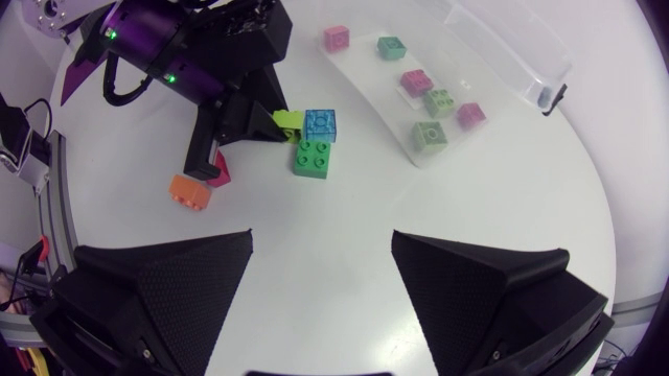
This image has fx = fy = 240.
How far does the camera sit from the spot at pixel (165, 96)? Give it in centimetres. Reply in plain English. In camera coordinates, the spot at pixel (165, 96) has a depth of 27.4 cm.
camera to the spot at pixel (521, 217) distance pls
Give it in centimetres. Reply in plain English. The camera sees the spot at pixel (521, 217) at a depth of 23.4 cm.
How far is the spot at pixel (315, 247) from me, looking through this camera? Give it in centimetres. Reply in plain English. The spot at pixel (315, 247) is at a depth of 21.5 cm.
how far away is the spot at pixel (486, 213) from the camera in this shot
Give it in centimetres. Reply in plain English. The distance from the camera to the spot at pixel (486, 213) is 23.4 cm.
How far away from the viewer does the spot at pixel (200, 274) sit? Give it in centimetres. Reply in plain English. In this image, the depth of the spot at pixel (200, 274) is roughly 6.1 cm.
For the spot at pixel (493, 42) and the spot at pixel (315, 196), which is farther from the camera? Reply in plain English. Of the spot at pixel (493, 42) and the spot at pixel (315, 196), the one sitting further away is the spot at pixel (315, 196).
How far is it from the spot at pixel (315, 196) over to the spot at pixel (200, 274)? Give it in centimetres. Reply in plain English. In the real scene, the spot at pixel (315, 196) and the spot at pixel (200, 274) are separated by 17.5 cm, point to point.
